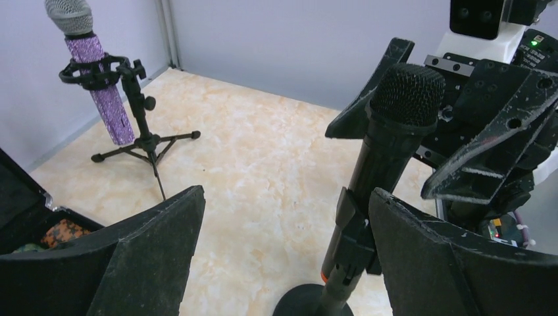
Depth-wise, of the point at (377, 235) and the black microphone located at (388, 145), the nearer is the point at (377, 235).
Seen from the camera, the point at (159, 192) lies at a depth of 491 millimeters.
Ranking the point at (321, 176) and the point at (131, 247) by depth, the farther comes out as the point at (321, 176).
